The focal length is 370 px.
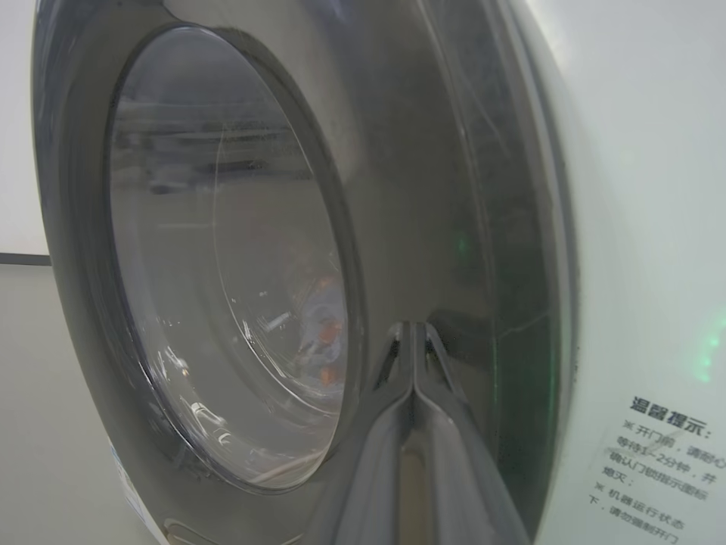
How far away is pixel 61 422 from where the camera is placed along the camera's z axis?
73.4 centimetres

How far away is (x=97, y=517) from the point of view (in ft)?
1.840

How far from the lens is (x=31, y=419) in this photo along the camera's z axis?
28.97 inches

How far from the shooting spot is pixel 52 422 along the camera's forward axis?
2.402 ft

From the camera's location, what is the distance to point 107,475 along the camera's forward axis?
632 millimetres

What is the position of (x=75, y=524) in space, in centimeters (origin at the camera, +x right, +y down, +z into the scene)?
(-40.8, 35.8, 55.2)

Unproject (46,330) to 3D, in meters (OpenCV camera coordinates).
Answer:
(-0.799, 0.147, 1.007)

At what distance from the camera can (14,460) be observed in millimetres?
646

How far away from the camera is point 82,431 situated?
0.720 m

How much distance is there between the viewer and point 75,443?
0.692m

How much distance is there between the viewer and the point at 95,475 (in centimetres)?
63.1
